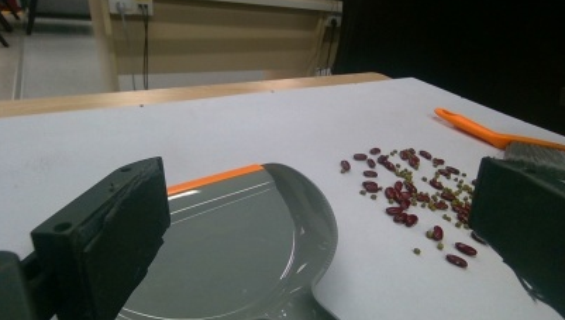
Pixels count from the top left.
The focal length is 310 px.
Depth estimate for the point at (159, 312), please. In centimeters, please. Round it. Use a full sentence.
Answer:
In camera coordinates, the point at (159, 312) has a depth of 17 cm.
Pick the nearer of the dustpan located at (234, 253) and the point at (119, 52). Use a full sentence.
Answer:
Of the dustpan located at (234, 253) and the point at (119, 52), the camera is closer to the dustpan located at (234, 253).
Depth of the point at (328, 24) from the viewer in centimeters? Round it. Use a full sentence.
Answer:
Along the camera's viewing axis, the point at (328, 24) is 179 cm out.
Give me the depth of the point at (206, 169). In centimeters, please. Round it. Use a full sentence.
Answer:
Measured from the camera, the point at (206, 169) is 29 cm away.
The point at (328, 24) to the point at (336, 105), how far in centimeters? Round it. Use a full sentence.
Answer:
In the real scene, the point at (328, 24) and the point at (336, 105) are separated by 149 cm, point to point.
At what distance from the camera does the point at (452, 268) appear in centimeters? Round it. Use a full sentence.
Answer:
Looking through the camera, the point at (452, 268) is about 23 cm away.
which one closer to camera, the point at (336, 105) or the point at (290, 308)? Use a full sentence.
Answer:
In the comparison between the point at (336, 105) and the point at (290, 308), the closer to the camera is the point at (290, 308).
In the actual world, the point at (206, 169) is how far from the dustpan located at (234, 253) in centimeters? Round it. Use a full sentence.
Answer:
The actual distance between the point at (206, 169) and the dustpan located at (234, 253) is close to 10 cm.
